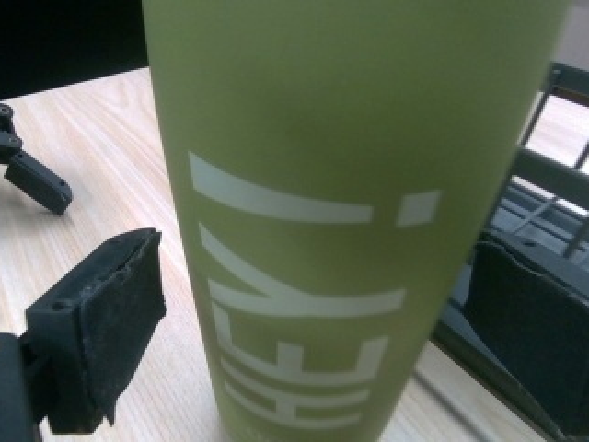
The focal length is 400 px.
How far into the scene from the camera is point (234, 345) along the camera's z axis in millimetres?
75

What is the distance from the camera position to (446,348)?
18.9cm

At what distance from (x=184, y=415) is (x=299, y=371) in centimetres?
10.1

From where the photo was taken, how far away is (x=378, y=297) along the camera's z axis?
2.87 inches

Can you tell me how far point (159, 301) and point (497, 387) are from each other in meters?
0.152

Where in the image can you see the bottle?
(321, 139)

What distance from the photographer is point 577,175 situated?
0.388ft

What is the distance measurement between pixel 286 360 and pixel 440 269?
0.039 metres

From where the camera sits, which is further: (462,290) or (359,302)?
(462,290)

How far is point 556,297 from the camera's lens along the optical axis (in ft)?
0.238

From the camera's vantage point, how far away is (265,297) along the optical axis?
0.062 meters

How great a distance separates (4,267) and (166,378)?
0.123 m

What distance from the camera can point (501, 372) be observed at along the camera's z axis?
0.557ft

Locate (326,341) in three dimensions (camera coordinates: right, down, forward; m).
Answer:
(0.006, 0.024, 0.080)

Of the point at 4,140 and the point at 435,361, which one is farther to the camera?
the point at 4,140

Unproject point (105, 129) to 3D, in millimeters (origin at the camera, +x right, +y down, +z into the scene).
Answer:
(-161, -78, 333)

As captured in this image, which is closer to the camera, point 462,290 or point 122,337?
point 122,337

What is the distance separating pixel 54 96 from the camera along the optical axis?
0.378 metres
